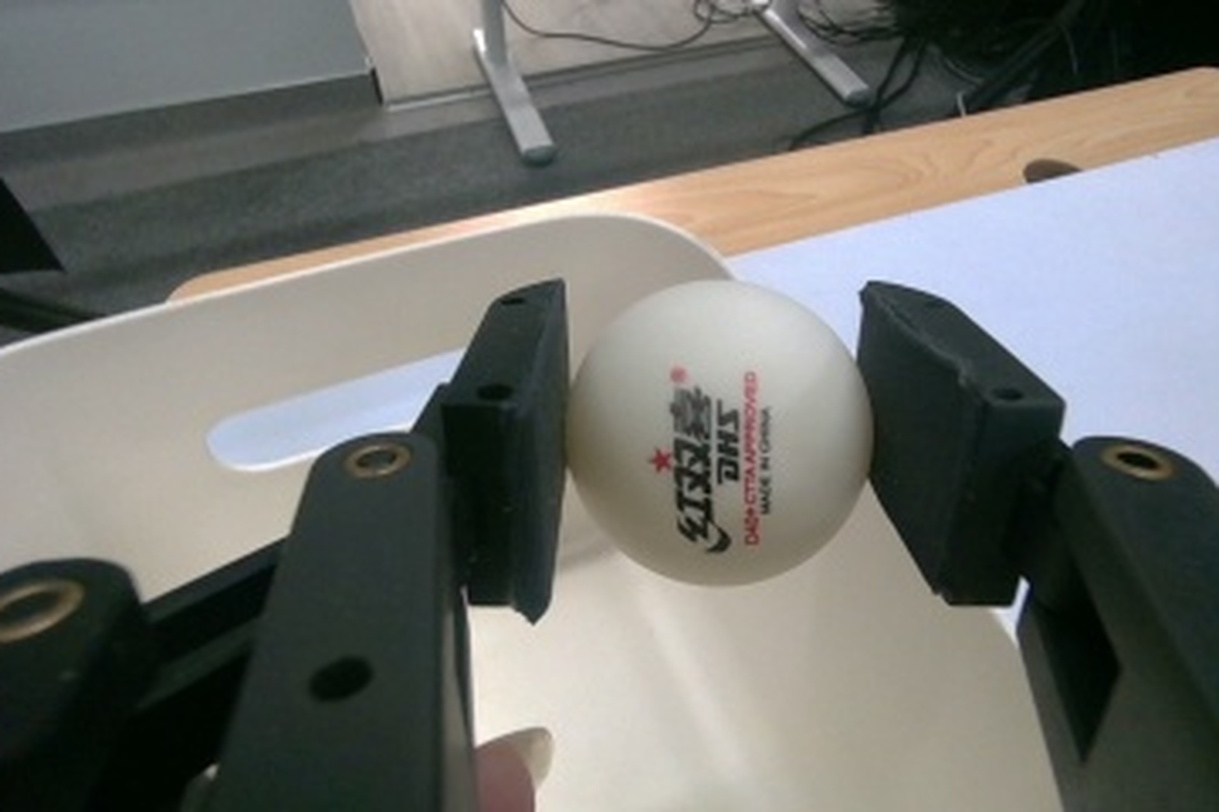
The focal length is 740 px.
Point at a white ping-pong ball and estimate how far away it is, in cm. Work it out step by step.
Position in the image: (719, 407)
Edge pixels: (719, 282), (719, 583)
Size in the image = 583 - 282 = 301 px
Physical size ~ 4.3 cm
Depth = focal length * physical size / size in the image = 740 * 4.3 / 301 = 10.6 cm
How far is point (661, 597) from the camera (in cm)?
27.7
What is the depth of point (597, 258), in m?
0.195
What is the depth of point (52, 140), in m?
1.511
